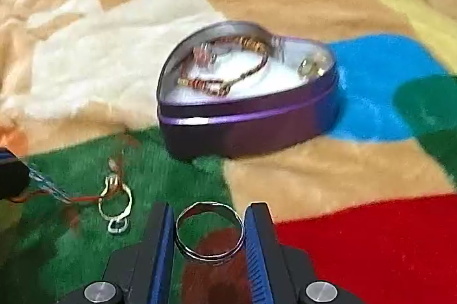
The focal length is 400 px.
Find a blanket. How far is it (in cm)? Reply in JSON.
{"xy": [442, 260], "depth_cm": 13.6}
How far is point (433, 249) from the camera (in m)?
0.140
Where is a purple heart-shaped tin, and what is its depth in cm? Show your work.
Location: (248, 119)
Edges: (156, 98), (340, 77)
Span in the image = √((340 − 156)² + (98 − 77)²) = 185 px
Actual span ≈ 9.6 cm
Depth = focal length × actual span / span in the image = 400 × 9.6 / 185 = 20.8 cm
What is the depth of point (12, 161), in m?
0.167
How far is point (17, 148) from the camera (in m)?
0.250
